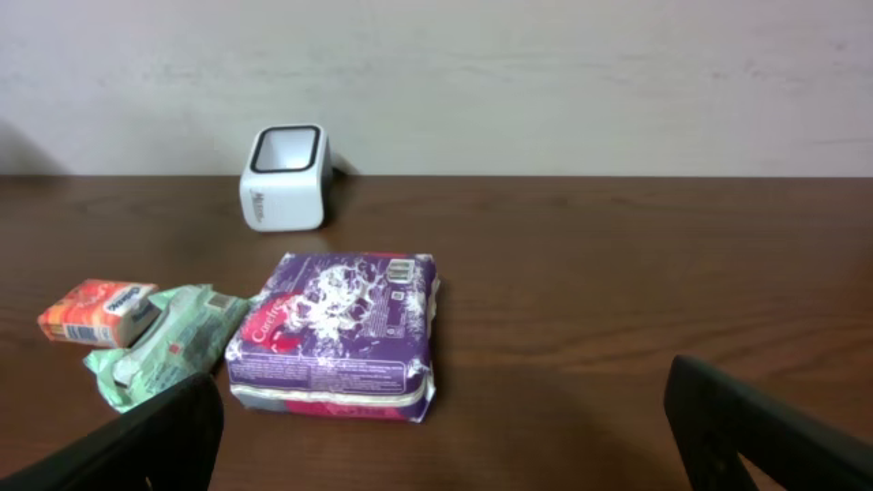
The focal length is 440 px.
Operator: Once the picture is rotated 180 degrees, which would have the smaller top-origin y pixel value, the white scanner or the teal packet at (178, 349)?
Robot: the teal packet
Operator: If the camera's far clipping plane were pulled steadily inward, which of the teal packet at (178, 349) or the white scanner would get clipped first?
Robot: the white scanner
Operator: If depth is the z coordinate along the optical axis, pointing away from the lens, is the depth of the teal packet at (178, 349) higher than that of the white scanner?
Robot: no
